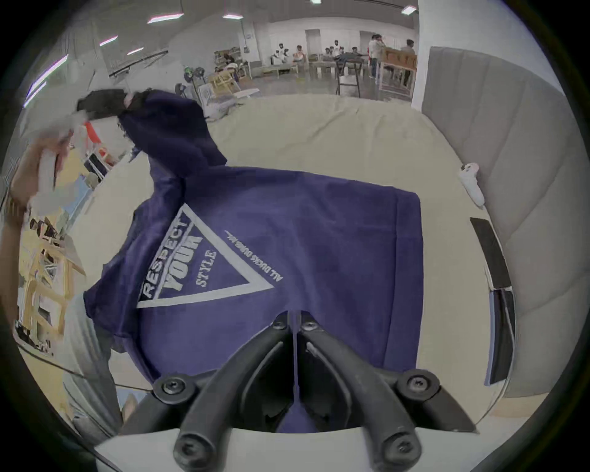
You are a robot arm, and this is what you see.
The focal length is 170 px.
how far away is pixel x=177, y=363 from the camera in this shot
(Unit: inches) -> It's about 6.2 in away.
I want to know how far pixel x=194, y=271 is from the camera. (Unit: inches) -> Close to 9.2 in.
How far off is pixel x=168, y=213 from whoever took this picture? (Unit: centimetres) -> It's roughly 29.9 cm from the lens.
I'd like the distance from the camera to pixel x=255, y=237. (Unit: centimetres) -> Its depth is about 25.5 cm.
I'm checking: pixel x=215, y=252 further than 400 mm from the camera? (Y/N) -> N
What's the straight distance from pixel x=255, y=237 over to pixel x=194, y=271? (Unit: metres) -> Just about 0.110 m.
